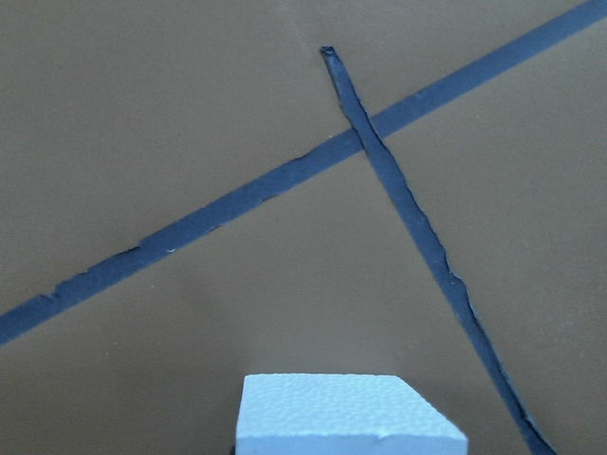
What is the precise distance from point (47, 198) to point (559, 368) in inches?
8.21

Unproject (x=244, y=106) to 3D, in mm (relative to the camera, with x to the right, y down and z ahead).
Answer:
(-23, -48, 170)

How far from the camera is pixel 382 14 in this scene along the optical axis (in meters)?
0.177

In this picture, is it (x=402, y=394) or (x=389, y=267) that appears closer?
(x=402, y=394)

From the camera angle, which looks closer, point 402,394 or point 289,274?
point 402,394

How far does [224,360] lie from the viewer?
0.165 m

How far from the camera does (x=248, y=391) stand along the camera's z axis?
0.146m

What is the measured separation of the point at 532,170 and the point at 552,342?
70 millimetres

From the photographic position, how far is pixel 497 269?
17.7 cm

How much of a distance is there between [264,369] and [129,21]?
0.142 m

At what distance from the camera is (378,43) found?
0.177m

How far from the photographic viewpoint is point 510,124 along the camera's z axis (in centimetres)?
18.1

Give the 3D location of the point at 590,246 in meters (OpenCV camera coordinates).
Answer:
(0.118, 0.007, 0.181)

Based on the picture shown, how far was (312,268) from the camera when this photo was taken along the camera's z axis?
0.556 ft

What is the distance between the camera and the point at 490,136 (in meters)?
0.180

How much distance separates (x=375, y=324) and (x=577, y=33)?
0.150 m

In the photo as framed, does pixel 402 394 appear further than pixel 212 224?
No

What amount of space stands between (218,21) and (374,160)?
81mm

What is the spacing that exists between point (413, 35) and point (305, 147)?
6.4 cm

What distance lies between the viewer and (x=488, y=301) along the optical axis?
176mm

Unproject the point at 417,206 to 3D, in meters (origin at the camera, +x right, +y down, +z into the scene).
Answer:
(0.045, -0.009, 0.174)
